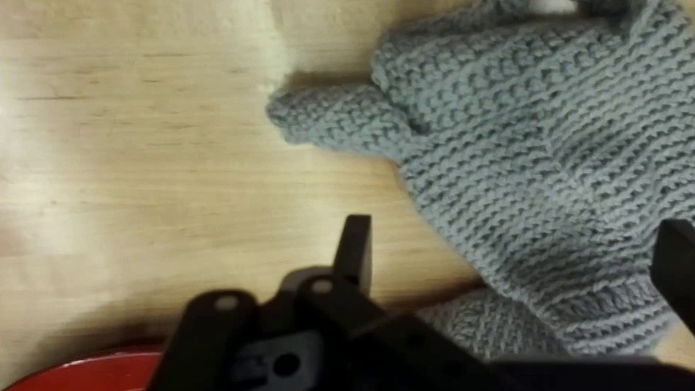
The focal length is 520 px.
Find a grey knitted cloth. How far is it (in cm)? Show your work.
Location: (549, 126)
Endpoints: (453, 12), (659, 336)
Span in the image = √((659 − 453)² + (336 − 12)²) = 384 px
Physical span ≈ 16.9 cm
Distance from the camera = focal length × physical span ÷ span in the image = 520 × 16.9 ÷ 384 = 22.9 cm
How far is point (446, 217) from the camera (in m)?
0.237
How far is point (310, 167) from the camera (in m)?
0.246
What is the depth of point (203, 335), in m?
0.096
